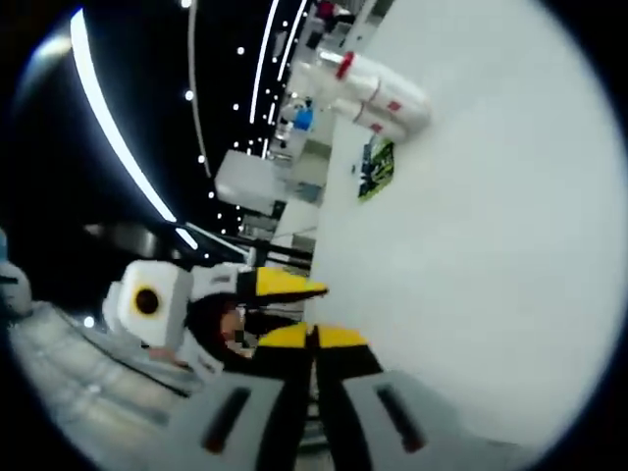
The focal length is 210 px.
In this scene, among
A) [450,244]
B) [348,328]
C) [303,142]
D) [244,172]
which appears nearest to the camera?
[450,244]

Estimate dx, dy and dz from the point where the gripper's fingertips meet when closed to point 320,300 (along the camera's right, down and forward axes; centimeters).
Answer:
(0.4, 9.6, 31.1)

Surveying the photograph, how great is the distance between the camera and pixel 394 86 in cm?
19.0

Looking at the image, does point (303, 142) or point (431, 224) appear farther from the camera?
point (303, 142)

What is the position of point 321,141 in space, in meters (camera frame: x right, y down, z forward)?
(0.117, -1.355, 2.852)

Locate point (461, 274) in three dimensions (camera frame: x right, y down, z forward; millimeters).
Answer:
(116, 32, 127)

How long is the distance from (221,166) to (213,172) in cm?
25.0

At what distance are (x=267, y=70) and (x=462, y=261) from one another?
19.787 feet

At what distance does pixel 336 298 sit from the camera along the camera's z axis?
361mm

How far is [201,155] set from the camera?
3434mm

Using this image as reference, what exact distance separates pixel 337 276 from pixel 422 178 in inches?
9.69

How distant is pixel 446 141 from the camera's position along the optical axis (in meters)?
0.169

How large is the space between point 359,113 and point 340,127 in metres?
0.571

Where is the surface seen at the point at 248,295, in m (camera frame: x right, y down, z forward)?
(-0.045, 0.044, 0.134)

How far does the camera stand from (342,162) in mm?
560

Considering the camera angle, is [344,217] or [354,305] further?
[344,217]

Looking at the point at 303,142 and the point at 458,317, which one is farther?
the point at 303,142

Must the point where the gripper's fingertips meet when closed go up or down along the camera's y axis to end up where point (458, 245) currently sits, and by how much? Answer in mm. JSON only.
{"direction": "up", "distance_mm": 45}

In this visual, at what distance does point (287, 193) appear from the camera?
449.7 cm

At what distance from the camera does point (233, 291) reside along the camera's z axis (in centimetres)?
14.2

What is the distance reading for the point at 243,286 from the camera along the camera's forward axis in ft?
0.456

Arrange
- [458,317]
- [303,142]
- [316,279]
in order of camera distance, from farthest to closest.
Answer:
1. [303,142]
2. [316,279]
3. [458,317]

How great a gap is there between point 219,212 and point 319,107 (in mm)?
4004

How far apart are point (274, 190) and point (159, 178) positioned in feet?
8.203

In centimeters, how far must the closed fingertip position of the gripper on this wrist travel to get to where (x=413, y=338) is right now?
9.5

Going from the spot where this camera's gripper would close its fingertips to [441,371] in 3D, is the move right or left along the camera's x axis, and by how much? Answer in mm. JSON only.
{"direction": "right", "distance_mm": 88}

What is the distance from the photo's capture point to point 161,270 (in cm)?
13.2
